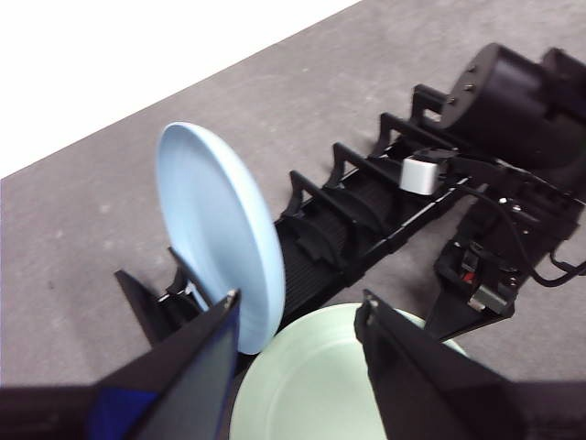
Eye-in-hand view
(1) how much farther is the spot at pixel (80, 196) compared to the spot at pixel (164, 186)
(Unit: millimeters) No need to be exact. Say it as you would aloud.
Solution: One hundred eighty millimetres
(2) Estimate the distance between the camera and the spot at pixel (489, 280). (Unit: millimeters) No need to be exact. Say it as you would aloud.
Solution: Two hundred ninety-four millimetres
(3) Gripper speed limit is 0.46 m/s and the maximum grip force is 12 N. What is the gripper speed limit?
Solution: The gripper speed limit is 0.46 m/s.
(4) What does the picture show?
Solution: It shows a black rack holding a light blue plate, with a pale green plate near the gripper and another black robot arm on the right.
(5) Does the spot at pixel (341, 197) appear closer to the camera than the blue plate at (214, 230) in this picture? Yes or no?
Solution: No
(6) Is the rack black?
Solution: Yes, the rack is black.
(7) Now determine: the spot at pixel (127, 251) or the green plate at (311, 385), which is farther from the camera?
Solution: The spot at pixel (127, 251)
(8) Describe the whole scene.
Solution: A light blue plate stands upright in a black slotted rack on a grey-brown surface, and a pale green plate is in front of it, near the gripper's dark fingers. On the right, a black robot arm with visible cables reaches in over the rack.
